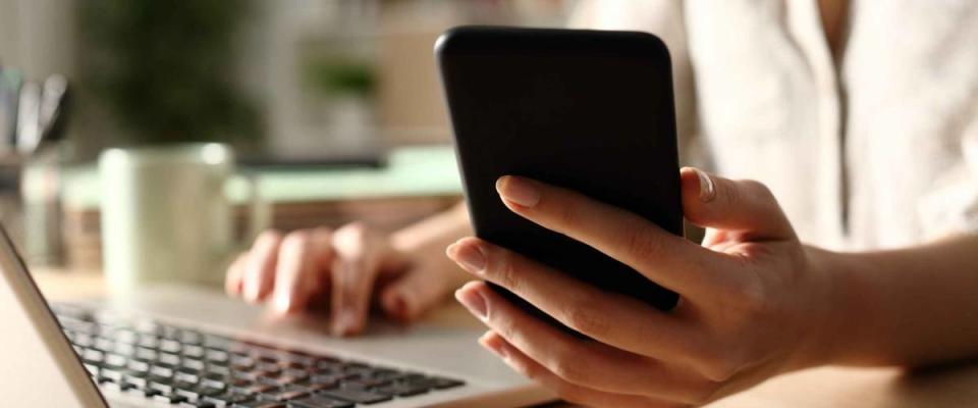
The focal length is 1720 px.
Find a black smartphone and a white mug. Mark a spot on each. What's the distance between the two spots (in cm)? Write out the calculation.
Black smartphone: at (565, 137), depth ≈ 68.4 cm
White mug: at (170, 214), depth ≈ 115.5 cm
Difference across the image ≈ 24.6 cm
Depth difference = 115.5 - 68.4 = 47.1 cm
Total distance = sqrt(difference across the image^2 + depth difference^2) = sqrt(24.6^2 + 47.1^2) = 53.1 cm
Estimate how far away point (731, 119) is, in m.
1.176
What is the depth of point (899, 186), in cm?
105.2
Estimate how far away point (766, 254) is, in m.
0.726
